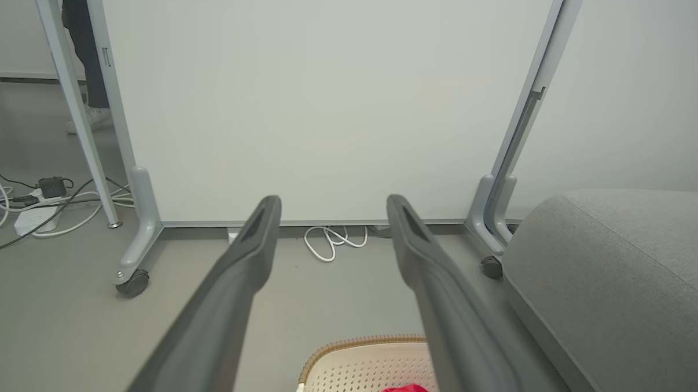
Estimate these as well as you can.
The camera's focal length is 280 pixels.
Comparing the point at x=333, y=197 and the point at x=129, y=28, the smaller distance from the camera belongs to the point at x=129, y=28.
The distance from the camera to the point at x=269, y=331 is 61.0 centimetres.
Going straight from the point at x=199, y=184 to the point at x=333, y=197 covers 35.7 centimetres.
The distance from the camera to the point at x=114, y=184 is 104.7 centimetres.
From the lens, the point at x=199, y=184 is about 72.1 centimetres away.
